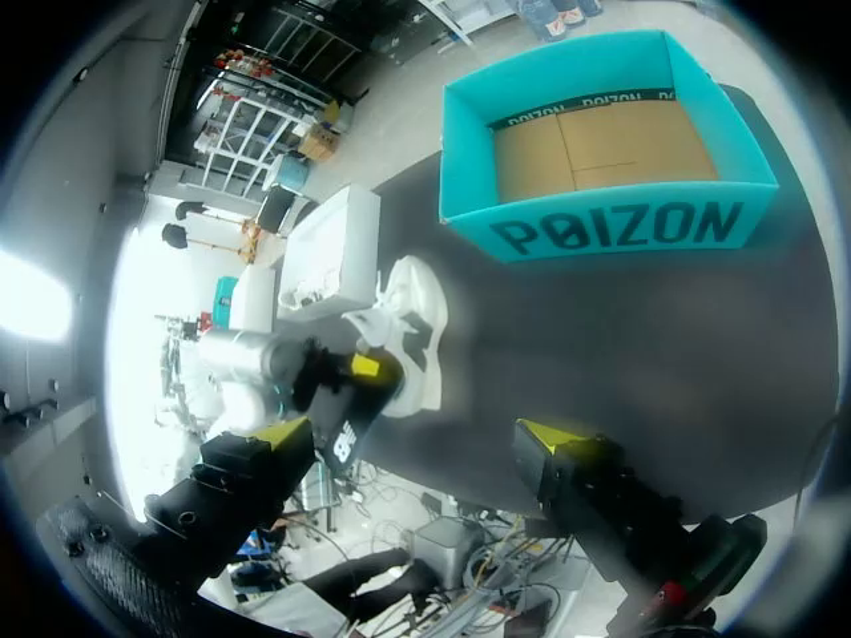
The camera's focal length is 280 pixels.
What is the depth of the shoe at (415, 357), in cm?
49.2
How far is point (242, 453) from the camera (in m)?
0.067
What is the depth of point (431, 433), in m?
0.481
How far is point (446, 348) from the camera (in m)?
0.484
